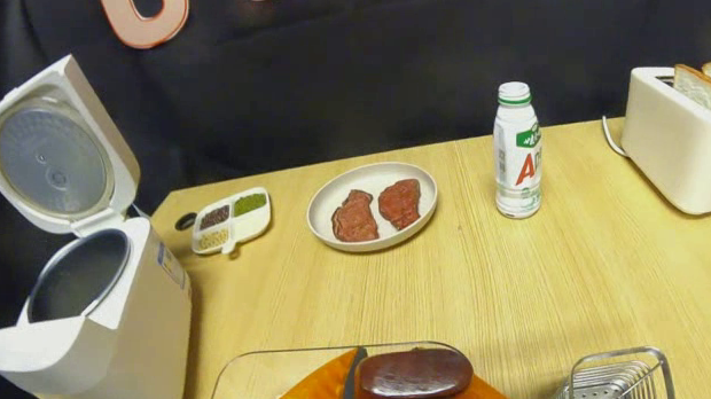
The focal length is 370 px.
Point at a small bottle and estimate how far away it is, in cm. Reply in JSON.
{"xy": [516, 124], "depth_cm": 40.8}
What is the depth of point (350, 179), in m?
0.656
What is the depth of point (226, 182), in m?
0.872
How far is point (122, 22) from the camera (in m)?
0.630
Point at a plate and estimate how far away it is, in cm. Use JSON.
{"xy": [374, 175], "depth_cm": 65.6}
